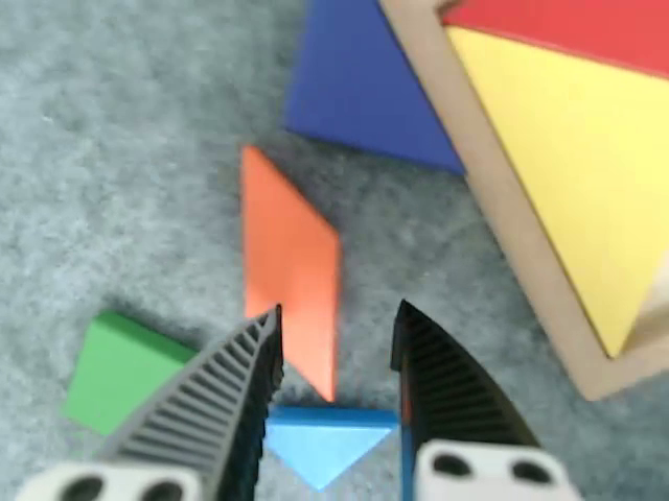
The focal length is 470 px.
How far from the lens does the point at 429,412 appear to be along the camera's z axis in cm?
8.6

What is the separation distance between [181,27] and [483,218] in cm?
9.0

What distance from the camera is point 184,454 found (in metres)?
0.08

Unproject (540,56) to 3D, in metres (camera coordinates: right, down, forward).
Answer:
(0.048, -0.041, 0.105)

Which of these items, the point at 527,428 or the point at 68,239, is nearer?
the point at 527,428

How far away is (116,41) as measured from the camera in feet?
0.39

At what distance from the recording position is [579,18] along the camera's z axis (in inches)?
4.02

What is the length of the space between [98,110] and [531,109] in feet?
0.35

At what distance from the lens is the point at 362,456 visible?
0.15 m

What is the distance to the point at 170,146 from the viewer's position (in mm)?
126

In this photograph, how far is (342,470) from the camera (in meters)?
0.15

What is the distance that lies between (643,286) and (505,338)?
0.122 ft

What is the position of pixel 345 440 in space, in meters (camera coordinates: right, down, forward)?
(0.007, 0.059, 0.143)

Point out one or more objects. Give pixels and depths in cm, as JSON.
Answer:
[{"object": "orange parallelogram", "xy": [287, 252], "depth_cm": 11.7}]

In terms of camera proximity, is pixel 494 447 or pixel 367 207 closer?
pixel 494 447

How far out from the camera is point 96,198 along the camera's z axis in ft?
0.43

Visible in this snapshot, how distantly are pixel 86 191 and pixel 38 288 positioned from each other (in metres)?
0.04
